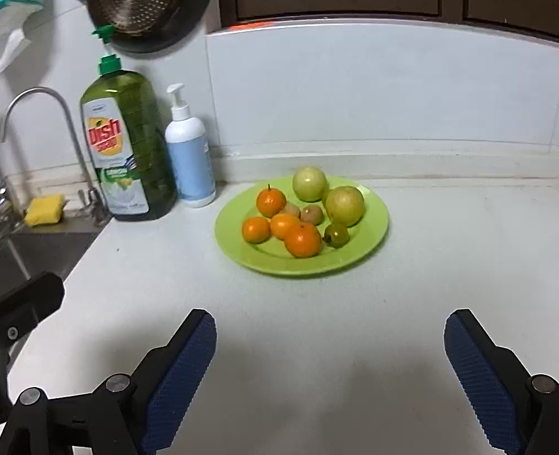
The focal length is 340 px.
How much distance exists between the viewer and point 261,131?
543 mm

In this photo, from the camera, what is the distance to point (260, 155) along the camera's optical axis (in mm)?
560

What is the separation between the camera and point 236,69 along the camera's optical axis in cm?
48.7

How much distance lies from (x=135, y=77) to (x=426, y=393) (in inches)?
20.06

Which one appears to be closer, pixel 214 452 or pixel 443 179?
pixel 214 452

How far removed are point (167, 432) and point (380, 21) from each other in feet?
1.78

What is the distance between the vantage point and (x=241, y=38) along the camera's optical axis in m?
0.46

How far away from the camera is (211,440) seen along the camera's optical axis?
0.23m

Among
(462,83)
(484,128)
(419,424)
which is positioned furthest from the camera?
(484,128)

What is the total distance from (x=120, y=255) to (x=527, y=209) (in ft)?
1.99

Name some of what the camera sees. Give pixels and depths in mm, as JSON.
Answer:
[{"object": "lime green plate", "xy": [365, 246], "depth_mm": 379}]

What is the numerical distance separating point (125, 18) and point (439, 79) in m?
0.49

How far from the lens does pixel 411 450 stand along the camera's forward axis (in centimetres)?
20.2

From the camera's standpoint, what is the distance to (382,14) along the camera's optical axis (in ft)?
1.52

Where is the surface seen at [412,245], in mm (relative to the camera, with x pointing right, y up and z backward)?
(161, -23, -396)

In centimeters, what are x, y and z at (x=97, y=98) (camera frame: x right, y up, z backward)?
(-25.6, 17.0, -40.1)

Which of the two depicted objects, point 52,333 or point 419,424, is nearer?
point 419,424

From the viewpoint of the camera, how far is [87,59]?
0.49m
